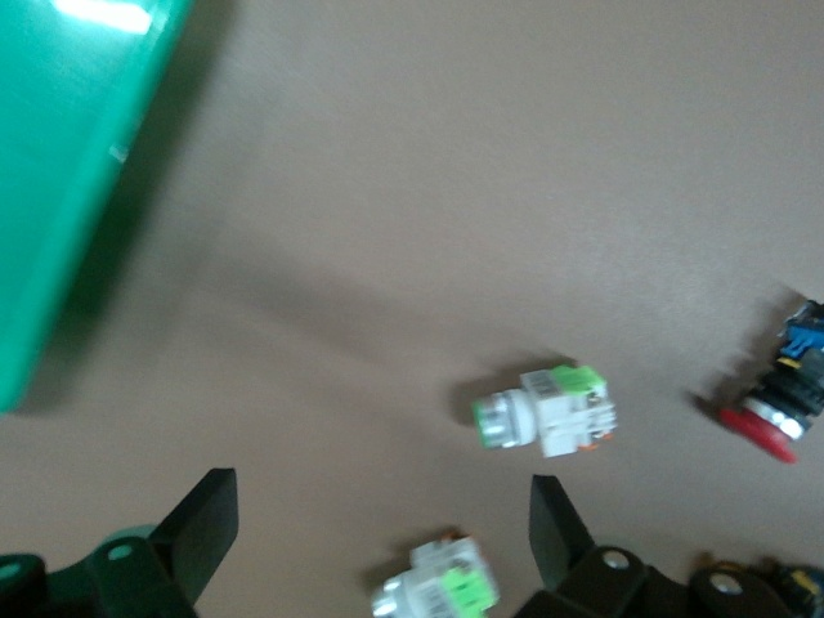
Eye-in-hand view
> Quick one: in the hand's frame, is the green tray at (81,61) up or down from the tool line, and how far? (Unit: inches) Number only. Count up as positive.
6.7
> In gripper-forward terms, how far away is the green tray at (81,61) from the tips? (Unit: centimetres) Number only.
7.2
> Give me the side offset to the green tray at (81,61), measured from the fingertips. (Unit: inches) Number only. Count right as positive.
-5.5
